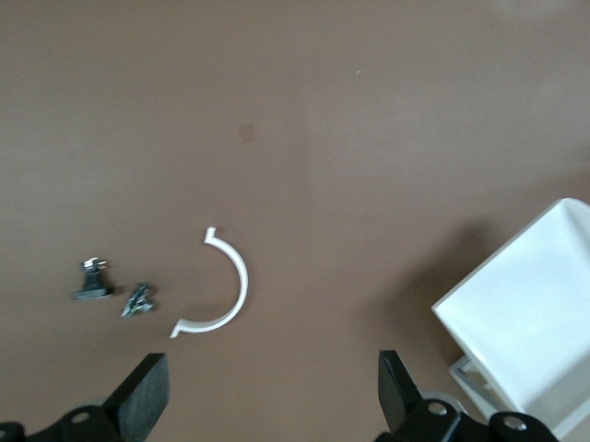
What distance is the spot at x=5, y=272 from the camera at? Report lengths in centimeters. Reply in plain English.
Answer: About 57.8 cm.
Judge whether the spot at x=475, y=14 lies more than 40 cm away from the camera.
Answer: Yes.
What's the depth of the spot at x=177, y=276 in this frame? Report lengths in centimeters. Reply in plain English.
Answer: Roughly 60.7 cm.
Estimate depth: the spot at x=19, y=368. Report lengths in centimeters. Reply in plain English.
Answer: It's about 59.4 cm away.
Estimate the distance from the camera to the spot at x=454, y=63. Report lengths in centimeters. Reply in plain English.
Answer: 61.7 cm.
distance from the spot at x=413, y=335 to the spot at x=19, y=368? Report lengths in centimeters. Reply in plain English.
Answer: approx 68.4 cm
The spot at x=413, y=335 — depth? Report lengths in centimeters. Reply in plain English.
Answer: I'd say 65.8 cm.
